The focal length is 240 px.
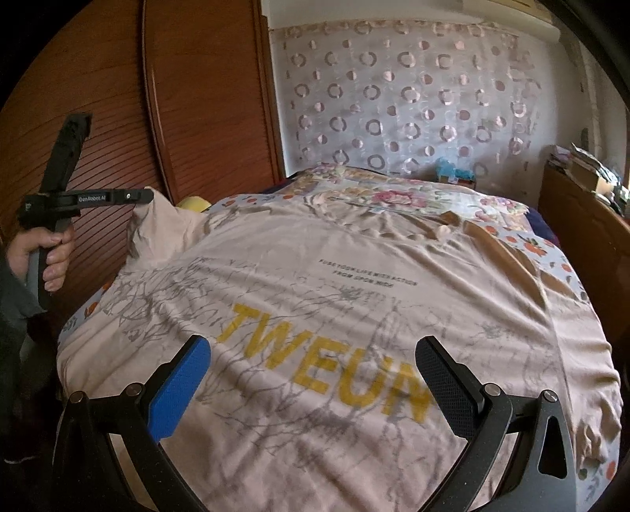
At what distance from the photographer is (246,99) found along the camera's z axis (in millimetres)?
956

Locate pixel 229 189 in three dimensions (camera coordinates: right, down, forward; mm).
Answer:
(-395, -367, 1049)

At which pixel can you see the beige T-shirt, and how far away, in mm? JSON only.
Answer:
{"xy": [354, 315], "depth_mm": 222}

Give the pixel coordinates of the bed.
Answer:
[532,244]

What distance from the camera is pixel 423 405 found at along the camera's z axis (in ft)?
0.470

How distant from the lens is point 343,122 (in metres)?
1.798

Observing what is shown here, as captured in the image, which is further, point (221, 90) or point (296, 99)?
point (296, 99)

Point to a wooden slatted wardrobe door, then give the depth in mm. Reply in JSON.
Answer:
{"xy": [189, 99], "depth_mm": 684}

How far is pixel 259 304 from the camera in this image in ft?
0.801

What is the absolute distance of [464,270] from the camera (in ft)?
0.824

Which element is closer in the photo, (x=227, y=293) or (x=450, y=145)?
(x=227, y=293)

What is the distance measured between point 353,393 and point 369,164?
2.065m

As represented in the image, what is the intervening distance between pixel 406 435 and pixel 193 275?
0.291m

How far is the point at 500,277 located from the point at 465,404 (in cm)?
24.6

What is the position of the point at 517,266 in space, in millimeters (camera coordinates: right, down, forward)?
(273, -2, 245)

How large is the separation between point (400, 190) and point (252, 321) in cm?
115.6

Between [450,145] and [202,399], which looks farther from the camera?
[450,145]

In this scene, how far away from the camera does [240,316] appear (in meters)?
0.232

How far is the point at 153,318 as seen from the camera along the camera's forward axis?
9.18 inches

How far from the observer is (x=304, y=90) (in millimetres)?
1735
